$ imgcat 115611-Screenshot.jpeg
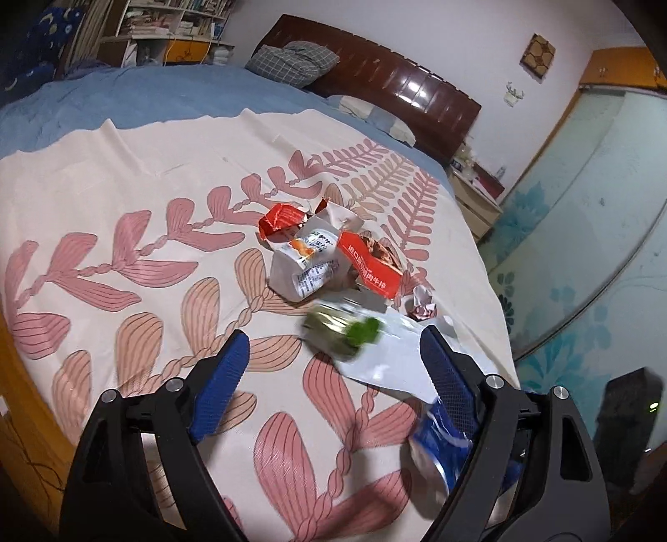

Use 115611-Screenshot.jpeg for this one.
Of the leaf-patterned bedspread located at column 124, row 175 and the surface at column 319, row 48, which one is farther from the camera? surface at column 319, row 48
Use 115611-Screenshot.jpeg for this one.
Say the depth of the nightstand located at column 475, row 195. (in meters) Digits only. 1.56
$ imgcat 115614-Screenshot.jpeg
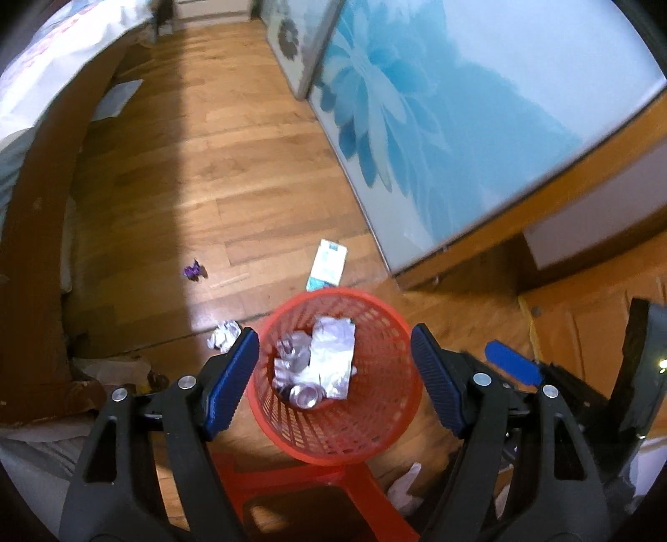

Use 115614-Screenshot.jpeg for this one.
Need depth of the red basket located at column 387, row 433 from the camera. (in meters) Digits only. 0.34
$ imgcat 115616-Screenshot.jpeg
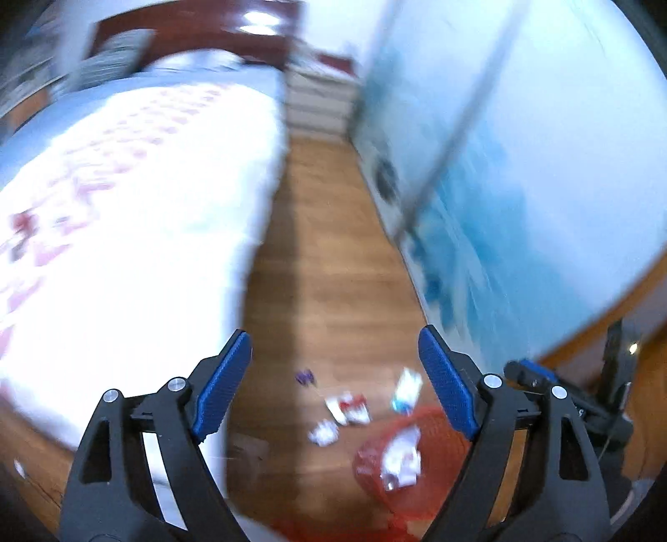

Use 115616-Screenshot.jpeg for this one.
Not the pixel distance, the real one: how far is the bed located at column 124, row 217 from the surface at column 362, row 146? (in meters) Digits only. 1.61
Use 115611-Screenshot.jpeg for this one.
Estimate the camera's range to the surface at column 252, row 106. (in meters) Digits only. 0.71
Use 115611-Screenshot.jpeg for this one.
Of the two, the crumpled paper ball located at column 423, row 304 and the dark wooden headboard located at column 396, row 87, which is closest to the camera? crumpled paper ball
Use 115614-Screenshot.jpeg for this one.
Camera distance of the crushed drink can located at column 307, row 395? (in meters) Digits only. 0.45
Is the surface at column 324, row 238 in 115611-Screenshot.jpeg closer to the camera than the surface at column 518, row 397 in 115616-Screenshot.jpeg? no
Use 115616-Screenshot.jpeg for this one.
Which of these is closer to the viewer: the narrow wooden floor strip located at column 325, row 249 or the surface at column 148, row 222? surface at column 148, row 222
